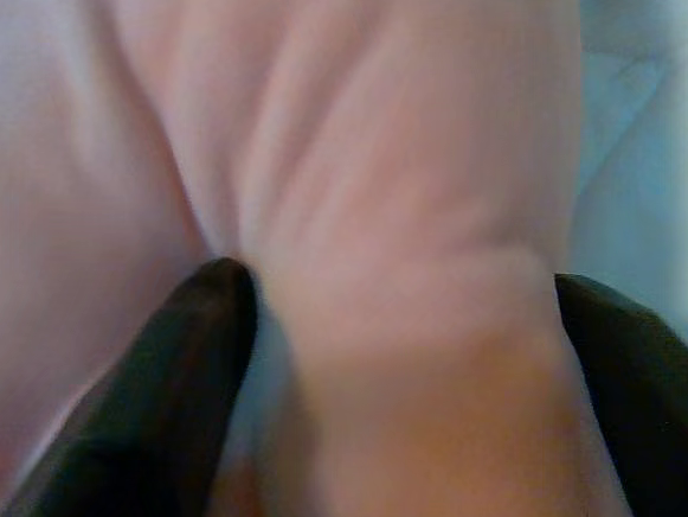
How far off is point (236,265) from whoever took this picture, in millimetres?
90 millimetres.
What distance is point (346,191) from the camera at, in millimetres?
I'd say 80 millimetres.
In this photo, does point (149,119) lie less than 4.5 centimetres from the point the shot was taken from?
Nope.
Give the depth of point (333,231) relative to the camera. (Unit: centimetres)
The camera is 8.2 centimetres from point (333,231).
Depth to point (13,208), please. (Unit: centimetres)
It's about 8.6 centimetres away.
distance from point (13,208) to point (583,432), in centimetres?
Around 10.4 centimetres.
